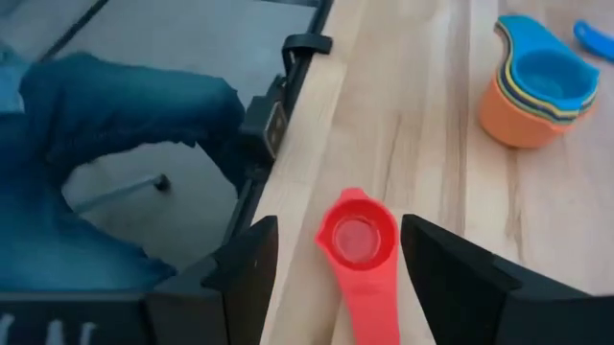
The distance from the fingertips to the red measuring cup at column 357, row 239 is 0.152 metres.
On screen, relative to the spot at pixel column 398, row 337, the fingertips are higher.
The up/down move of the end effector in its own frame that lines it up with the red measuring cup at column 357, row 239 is 0.083 metres down.
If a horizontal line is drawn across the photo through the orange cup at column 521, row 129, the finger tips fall below it.
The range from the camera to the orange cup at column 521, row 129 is 0.276 metres.
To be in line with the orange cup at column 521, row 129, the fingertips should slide 0.181 metres right.
